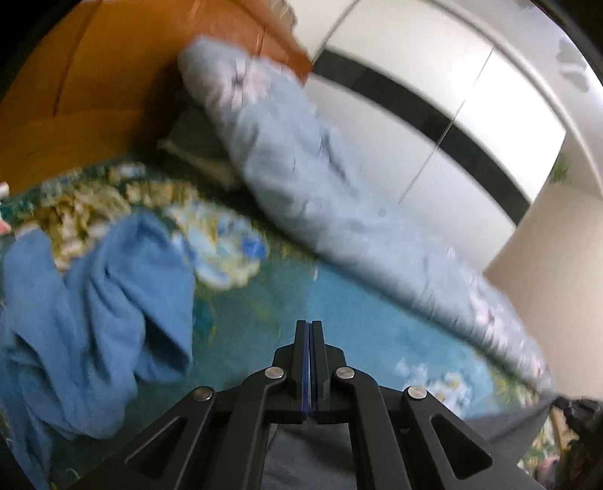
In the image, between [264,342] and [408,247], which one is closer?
[264,342]

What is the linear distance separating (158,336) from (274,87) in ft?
1.756

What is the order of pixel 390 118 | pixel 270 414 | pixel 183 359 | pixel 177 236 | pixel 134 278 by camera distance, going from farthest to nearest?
pixel 390 118
pixel 177 236
pixel 183 359
pixel 134 278
pixel 270 414

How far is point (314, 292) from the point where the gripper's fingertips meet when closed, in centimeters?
23.8

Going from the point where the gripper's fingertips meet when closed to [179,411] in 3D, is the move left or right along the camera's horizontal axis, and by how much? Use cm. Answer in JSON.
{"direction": "left", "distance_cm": 3.8}

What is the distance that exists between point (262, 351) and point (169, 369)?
10.5 cm

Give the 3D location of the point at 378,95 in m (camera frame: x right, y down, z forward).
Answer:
(0.503, -1.150, 1.206)

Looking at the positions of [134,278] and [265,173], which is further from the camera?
[265,173]

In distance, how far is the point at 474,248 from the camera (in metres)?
1.546

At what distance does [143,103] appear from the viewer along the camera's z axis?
340mm

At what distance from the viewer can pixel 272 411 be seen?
0.206 feet

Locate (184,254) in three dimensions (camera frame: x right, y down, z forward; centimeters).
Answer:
(-16.3, -1.4, 28.9)

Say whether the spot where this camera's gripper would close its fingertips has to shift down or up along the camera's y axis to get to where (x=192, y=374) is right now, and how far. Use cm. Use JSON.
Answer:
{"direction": "down", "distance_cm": 6.6}

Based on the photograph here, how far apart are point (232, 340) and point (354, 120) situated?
62.38 inches

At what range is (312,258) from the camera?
0.441 metres

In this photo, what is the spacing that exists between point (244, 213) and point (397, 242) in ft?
1.274

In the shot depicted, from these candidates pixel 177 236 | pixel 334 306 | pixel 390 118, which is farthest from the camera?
pixel 390 118

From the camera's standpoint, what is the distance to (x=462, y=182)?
1.344 metres

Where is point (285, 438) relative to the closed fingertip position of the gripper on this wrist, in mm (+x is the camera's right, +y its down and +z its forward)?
(-17, 122, 37)

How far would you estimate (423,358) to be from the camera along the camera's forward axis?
14.51 inches

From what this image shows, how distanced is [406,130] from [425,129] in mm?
146

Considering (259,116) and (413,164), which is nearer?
(259,116)

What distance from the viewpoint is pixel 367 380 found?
7.1 cm

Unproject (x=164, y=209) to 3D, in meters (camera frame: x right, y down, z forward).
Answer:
(-0.231, -0.092, 0.326)

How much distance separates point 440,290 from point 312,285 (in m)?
0.354

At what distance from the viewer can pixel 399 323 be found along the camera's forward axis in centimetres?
41.9

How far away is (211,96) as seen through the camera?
31.9 centimetres
